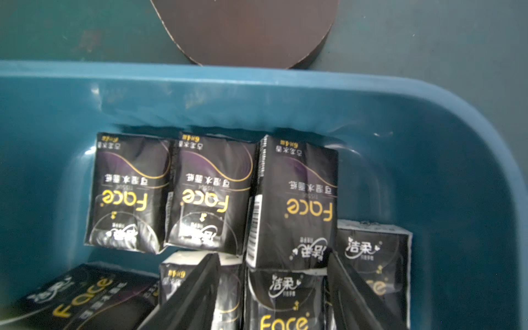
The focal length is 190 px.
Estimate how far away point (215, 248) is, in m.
0.102
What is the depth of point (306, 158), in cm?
10.5
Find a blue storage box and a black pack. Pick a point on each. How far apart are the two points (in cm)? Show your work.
Blue storage box: at (429, 173), depth ~ 10.1 cm
Black pack: at (131, 187), depth ~ 10.2 cm
Gap across the image ~ 16.5 cm
Depth gap = 10.2 - 10.1 = 0.1 cm
Distance = sqrt(gap across the image**2 + depth gap**2) = sqrt(16.5**2 + 0.1**2) = 16.5 cm
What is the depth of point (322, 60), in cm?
13.7
